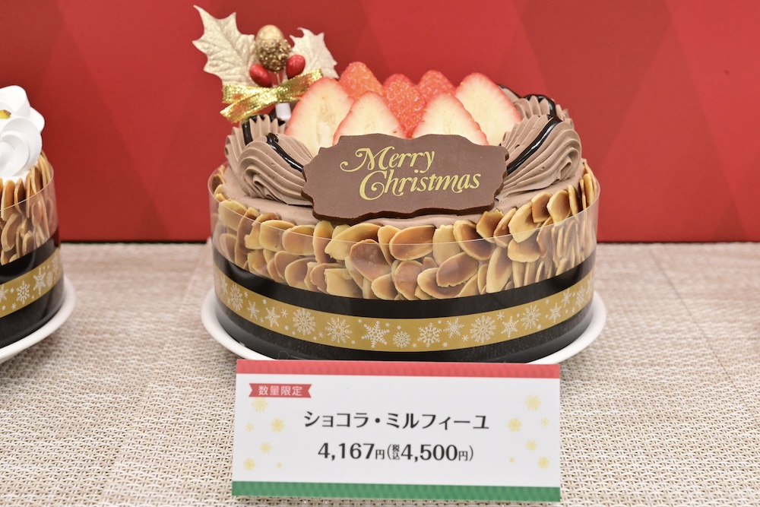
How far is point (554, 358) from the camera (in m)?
0.50
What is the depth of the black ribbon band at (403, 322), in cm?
50.0
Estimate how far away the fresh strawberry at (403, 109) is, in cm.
47.7
